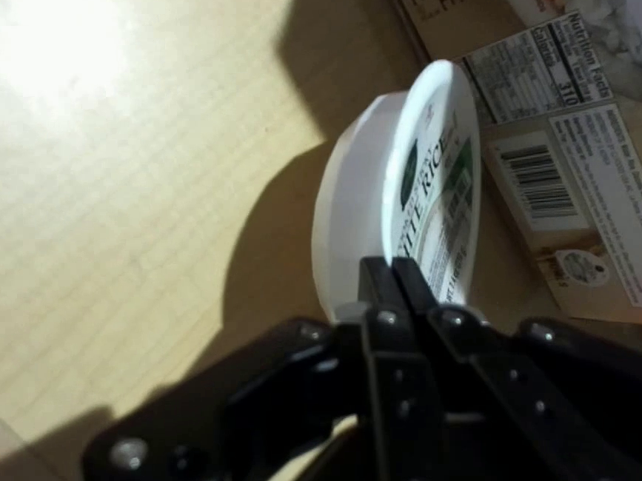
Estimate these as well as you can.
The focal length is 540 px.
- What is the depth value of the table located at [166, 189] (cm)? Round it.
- I'd estimate 21 cm.
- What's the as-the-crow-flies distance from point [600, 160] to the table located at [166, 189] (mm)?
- approx 192 mm
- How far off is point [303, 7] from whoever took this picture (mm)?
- Estimated at 248 mm.
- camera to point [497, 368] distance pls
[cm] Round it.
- Somewhere near 10 cm.
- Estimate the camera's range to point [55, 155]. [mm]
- Roughly 188 mm from the viewpoint.
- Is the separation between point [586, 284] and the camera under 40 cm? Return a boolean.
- true
